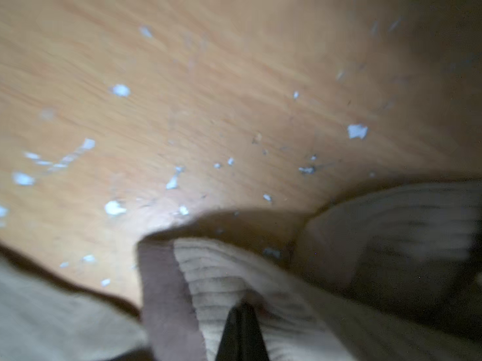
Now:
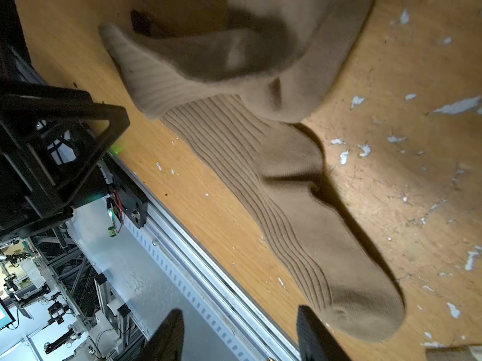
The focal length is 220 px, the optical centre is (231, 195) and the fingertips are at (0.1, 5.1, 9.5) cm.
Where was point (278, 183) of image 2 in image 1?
out of view
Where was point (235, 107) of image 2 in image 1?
[22, 286]
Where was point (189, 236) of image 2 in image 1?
out of view
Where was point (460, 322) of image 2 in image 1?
out of view
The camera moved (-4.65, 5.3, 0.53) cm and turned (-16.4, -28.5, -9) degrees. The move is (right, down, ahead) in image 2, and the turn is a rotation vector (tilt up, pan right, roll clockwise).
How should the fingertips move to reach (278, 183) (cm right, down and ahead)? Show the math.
Match in image 1: out of view, so can't triangulate
Depth by eye: about 16.5 cm
Right of the camera = (x - centre x) * depth / focal length = (278 - 231) * 16.5 / 220 = 3.5 cm
Down from the camera = (y - centre y) * depth / focal length = (183 - 195) * 16.5 / 220 = -0.9 cm
From the fingertips = (right, down, depth) - fingertips = (3.5, -0.9, 16.5) - (0.1, 5.1, 9.5) = (3.4, -6.0, 7.0) cm
Would closing now pinch that exact spot? no
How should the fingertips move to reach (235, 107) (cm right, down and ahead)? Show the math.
Match in image 1: (22, 286)
Lens distortion: small, but non-square pixels can throw off triangulation
Depth by eye: about 16.5 cm
Right of the camera: about 0.3 cm
Down from the camera: about -6.1 cm
From the fingertips = (right, down, depth) - fingertips = (0.3, -6.1, 16.5) - (0.1, 5.1, 9.5) = (0.2, -11.2, 7.0) cm
Would closing now pinch that exact spot? no
